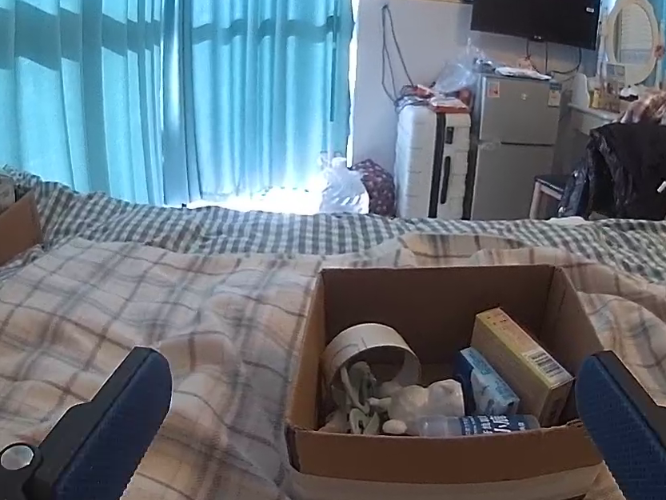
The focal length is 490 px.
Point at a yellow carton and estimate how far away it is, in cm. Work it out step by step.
Position in the image: (522, 358)
Opposite edges: (505, 380), (540, 344)
Size in pixels = √((540 - 505)² + (380 - 344)²) = 50 px
Actual size ≈ 4.0 cm
Distance from the camera = focal length · actual size / size in pixels = 490 · 4.0 / 50 = 39.2 cm
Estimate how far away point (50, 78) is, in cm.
109.5
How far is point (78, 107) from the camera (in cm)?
131.0
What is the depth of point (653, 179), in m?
1.416
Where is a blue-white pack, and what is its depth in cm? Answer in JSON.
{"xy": [486, 382], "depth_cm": 36.7}
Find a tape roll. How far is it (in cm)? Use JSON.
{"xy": [367, 346], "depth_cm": 37.2}
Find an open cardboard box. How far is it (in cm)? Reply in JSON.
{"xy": [438, 454], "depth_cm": 26.5}
